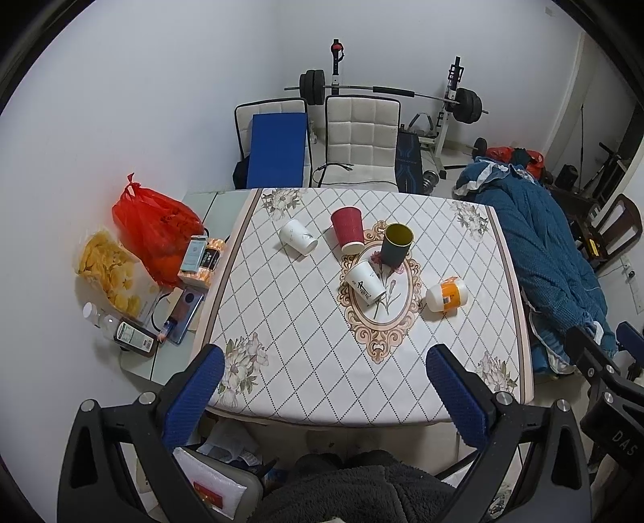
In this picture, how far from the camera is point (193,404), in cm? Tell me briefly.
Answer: Its depth is about 8 cm.
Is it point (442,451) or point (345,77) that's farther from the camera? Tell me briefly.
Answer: Point (345,77) is deeper.
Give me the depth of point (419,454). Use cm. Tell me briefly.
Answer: Estimated at 93 cm.
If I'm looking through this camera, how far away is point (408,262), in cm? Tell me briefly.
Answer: Maybe 66 cm.
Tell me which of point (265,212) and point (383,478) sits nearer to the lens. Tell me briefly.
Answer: Should be point (383,478).
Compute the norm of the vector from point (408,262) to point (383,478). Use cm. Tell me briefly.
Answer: Straight line: 54 cm.
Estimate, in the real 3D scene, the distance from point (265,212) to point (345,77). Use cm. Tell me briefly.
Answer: Roughly 184 cm in a straight line.
